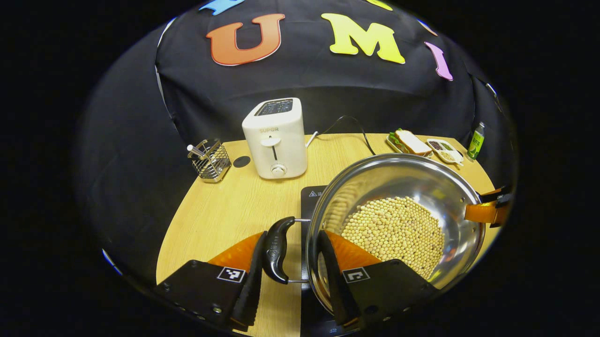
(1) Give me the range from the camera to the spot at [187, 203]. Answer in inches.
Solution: 12.0in.
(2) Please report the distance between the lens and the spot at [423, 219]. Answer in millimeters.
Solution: 175mm.
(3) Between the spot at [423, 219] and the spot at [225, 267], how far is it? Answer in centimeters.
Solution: 27.8cm.
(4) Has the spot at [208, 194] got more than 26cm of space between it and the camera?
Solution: Yes.
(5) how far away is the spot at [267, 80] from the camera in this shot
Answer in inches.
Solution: 17.4in.
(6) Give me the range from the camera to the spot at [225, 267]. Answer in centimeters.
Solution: 6.5cm.
